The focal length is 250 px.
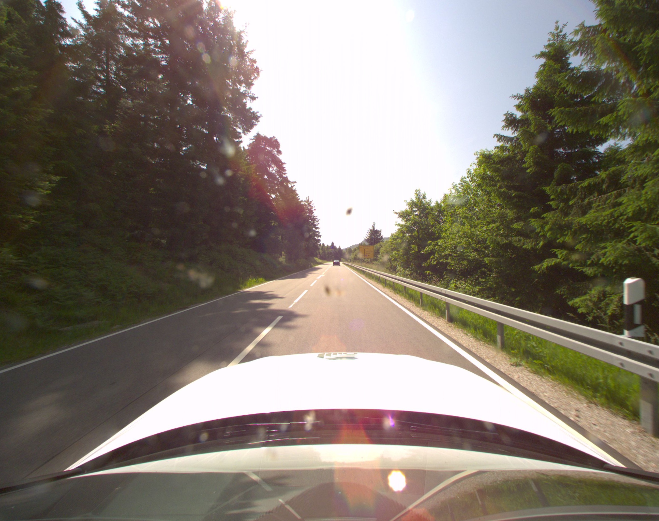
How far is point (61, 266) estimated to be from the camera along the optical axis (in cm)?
823

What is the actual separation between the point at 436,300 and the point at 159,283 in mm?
11354

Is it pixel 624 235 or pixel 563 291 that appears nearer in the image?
pixel 624 235

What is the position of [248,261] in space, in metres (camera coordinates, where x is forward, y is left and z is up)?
(22.93, 7.97, -0.19)

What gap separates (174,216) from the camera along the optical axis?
15.7 m

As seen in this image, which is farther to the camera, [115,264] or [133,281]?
[115,264]

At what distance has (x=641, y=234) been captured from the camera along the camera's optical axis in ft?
17.4

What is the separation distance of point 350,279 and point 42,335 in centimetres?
1551

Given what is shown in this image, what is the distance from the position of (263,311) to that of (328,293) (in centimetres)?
425

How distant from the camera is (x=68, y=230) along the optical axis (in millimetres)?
9235

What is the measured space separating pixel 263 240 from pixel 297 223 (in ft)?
29.5

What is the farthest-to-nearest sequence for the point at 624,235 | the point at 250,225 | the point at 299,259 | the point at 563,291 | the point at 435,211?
the point at 299,259
the point at 250,225
the point at 435,211
the point at 563,291
the point at 624,235

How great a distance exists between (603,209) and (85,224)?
20446 mm

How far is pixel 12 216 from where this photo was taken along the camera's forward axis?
744cm

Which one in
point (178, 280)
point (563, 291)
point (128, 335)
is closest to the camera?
point (128, 335)

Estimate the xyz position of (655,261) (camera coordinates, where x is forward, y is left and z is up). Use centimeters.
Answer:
(537, -700, -6)

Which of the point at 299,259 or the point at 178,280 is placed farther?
the point at 299,259

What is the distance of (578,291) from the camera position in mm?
8801

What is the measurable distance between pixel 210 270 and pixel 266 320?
12.7 meters

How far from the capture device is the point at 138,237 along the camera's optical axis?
18.4m

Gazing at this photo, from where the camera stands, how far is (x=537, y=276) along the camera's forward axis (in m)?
12.5

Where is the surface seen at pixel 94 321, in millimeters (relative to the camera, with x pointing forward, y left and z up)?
(6711, 6519, -1680)

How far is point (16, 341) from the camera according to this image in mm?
5429
